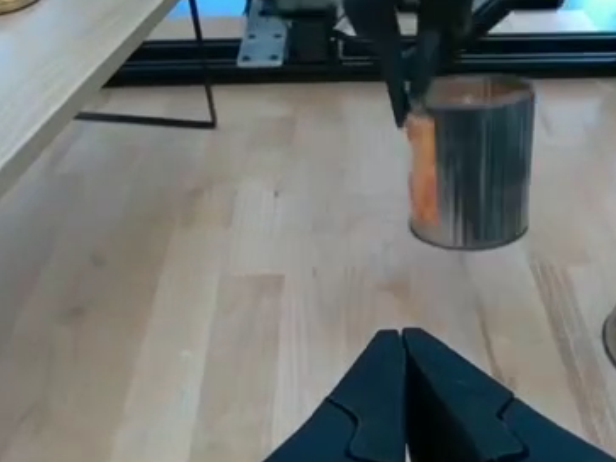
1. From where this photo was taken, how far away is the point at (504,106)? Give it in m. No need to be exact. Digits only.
0.28
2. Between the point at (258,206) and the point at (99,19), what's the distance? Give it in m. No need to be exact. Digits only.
0.18
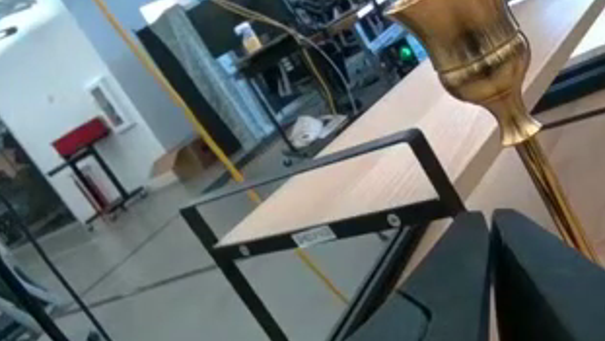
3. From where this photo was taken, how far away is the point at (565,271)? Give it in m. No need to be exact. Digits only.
0.08
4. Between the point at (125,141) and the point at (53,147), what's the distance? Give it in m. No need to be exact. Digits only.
0.54
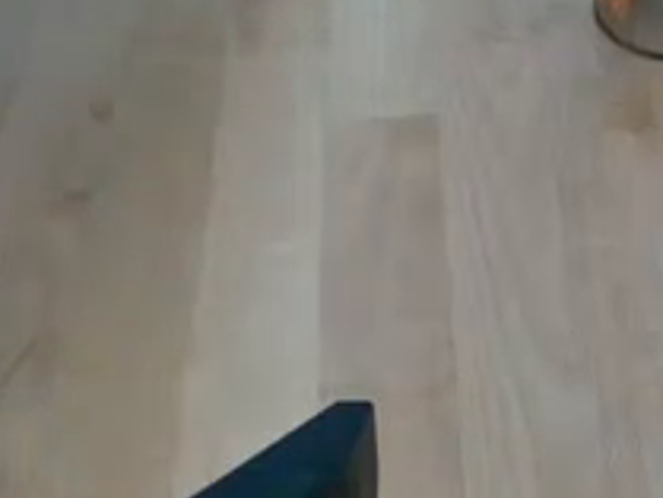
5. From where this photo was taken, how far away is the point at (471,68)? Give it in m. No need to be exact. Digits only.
0.46
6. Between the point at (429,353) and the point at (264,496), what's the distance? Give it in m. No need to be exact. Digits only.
0.28
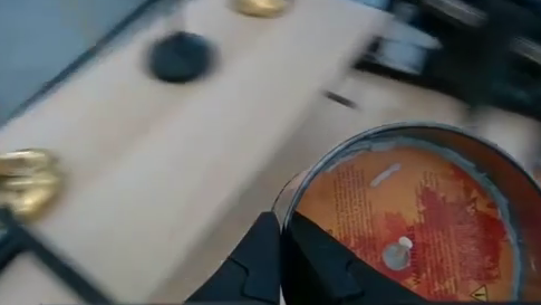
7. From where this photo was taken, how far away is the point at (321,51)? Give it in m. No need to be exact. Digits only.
0.36
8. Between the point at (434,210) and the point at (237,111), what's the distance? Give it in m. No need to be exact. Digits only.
0.20
